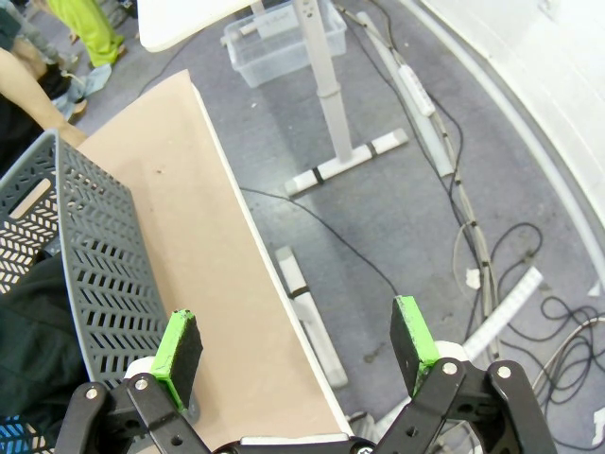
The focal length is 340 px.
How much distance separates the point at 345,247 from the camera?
1.19 m

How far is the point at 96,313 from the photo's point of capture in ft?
0.70

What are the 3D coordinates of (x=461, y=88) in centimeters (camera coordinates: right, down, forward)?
(66.8, -61.6, 124.6)

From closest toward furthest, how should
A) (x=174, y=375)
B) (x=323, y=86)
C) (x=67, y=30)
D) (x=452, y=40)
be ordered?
1. (x=174, y=375)
2. (x=323, y=86)
3. (x=452, y=40)
4. (x=67, y=30)

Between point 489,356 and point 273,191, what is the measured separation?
3.220 ft

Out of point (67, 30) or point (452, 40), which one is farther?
point (67, 30)

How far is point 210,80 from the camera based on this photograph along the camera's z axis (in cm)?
157.0

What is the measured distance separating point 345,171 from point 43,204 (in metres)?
1.07

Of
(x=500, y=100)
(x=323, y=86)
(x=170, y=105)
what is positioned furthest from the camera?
(x=500, y=100)

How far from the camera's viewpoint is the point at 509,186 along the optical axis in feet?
3.62

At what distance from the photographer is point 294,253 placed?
1232 mm

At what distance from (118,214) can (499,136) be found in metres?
1.33

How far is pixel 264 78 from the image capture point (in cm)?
145.2

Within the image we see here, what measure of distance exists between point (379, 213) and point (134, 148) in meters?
0.94

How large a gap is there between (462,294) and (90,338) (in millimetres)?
1105

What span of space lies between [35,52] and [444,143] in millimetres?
2216

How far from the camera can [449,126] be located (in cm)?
121.7

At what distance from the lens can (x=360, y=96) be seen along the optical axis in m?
1.34

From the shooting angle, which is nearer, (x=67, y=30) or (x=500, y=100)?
(x=500, y=100)

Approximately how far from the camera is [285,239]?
4.109ft

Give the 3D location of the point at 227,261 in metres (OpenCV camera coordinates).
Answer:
(-0.069, 0.024, 0.314)

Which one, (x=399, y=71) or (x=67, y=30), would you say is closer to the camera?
(x=399, y=71)

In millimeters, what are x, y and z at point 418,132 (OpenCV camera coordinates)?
(449, -397, 1241)
